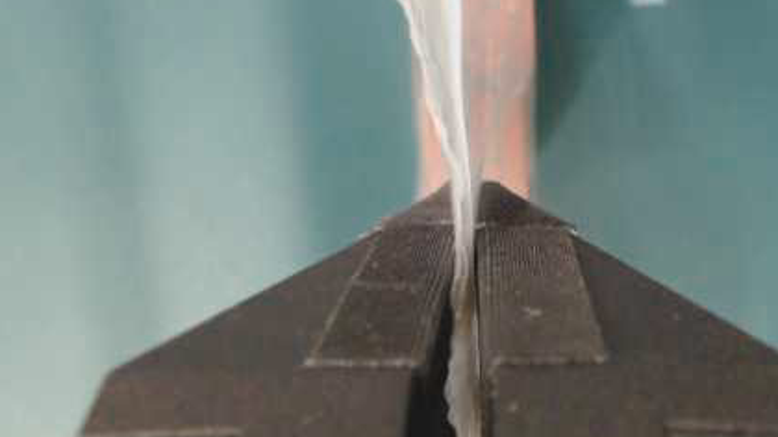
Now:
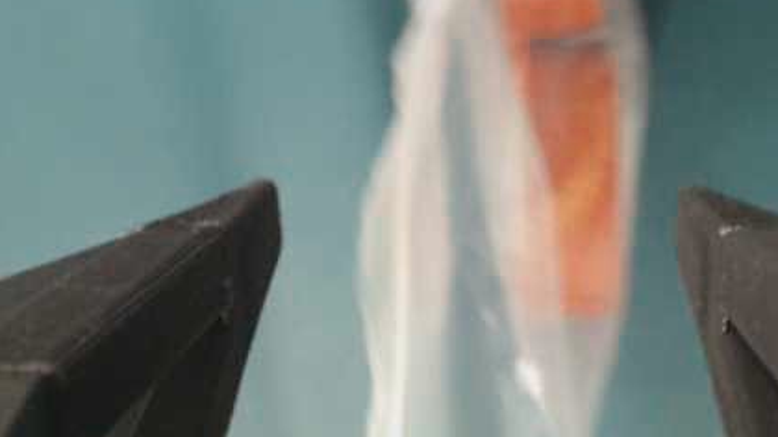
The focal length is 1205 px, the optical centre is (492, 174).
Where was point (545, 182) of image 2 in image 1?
hidden
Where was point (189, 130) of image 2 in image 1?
[84, 105]
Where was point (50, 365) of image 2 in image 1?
on the gripper
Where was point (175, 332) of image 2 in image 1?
on the gripper
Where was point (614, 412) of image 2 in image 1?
hidden
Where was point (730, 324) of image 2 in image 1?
on the gripper
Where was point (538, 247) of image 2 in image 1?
hidden
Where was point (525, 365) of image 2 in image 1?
out of view
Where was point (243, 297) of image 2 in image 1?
on the gripper
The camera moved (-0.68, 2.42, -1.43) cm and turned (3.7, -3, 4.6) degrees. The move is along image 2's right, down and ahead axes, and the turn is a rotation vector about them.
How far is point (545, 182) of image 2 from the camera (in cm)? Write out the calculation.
Match in image 1: hidden, so can't triangulate
Depth ≈ 22.2 cm
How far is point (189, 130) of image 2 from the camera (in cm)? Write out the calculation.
Match in image 1: (84, 105)
Lens distortion: small
With the camera's turn undone = (84, 105) rotated by (-3.7, 3, -4.6) degrees = (152, 213)
Shift in y = 213 - 130 = 83 px
Pixels from centre = 213 - 174 = 39 px
Depth = (focal length × move down - pixels from centre × move ahead) / shift = (1205 × 2.42 - 39 × (-1.43)) / 83 = (2916.1 - (-55.77)) / 83 = 2971.87 / 83 = 35.8 cm
